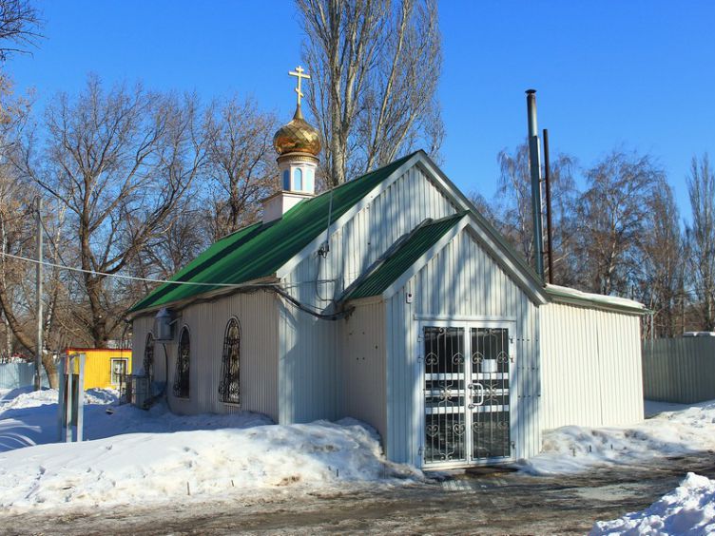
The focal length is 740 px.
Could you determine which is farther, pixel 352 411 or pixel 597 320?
pixel 597 320

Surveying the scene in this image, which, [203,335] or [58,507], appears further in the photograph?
[203,335]

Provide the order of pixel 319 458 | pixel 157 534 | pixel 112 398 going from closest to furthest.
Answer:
pixel 157 534 → pixel 319 458 → pixel 112 398

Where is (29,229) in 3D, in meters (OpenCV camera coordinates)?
(-15.78, -1.86, 35.12)

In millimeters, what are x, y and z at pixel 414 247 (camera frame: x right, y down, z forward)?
(926, -336, 12084)

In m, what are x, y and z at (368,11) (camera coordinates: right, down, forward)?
(0.39, -9.27, 26.62)

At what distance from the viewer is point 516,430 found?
1173 centimetres

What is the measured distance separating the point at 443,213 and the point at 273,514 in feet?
23.2

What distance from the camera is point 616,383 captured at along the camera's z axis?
1489 centimetres

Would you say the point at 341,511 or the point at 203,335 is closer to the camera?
the point at 341,511

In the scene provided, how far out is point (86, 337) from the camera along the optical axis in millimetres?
44168

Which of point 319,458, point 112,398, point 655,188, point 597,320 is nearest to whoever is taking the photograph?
point 319,458

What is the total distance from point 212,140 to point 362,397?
28990mm

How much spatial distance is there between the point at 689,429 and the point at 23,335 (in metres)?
27.6

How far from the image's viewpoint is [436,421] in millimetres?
11223

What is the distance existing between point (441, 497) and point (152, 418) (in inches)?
374

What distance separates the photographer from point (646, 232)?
3766 centimetres

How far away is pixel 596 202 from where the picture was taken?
37.5 metres

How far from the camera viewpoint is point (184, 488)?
914 cm

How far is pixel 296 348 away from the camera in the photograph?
11943mm

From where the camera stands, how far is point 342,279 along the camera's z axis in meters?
12.5

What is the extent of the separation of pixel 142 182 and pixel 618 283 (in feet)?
83.1

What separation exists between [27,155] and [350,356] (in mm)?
29050
